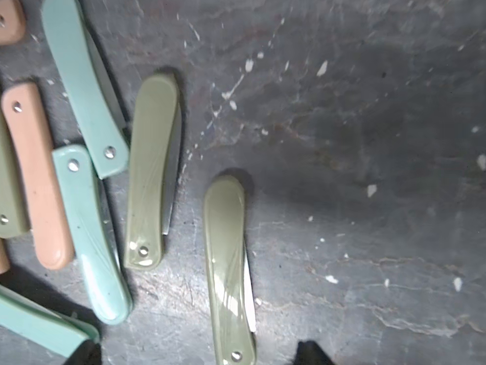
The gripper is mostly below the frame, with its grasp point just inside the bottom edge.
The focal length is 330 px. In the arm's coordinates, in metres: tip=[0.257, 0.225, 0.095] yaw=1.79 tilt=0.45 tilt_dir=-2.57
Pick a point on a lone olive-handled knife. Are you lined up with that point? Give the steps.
Lone olive-handled knife: pixel (226, 275)
Spot straight below the gripper: (230, 258)
Error right in the image ≈ -0.002 m
Error up in the image ≈ -0.009 m
Image right, in the arm's axes = (cos(yaw), sin(yaw)) = (cos(1.79), sin(1.79)) = (-0.217, 0.976)
Image up, in the arm's axes = (-sin(yaw), cos(yaw)) = (-0.976, -0.217)
Move = error right * image right + error up * image up = -0.002 * (-0.217, 0.976) + (-0.009) * (-0.976, -0.217) = (0.009, 0.000) m
New position = tip + move = (0.257, 0.225) + (0.009, 0.000) = (0.266, 0.225) m
Length of the move = sqrt(0.009^2 + 0.000^2) = 0.009 m
Lined up (within 0.02 m)? 0.009 < 0.02, so yes
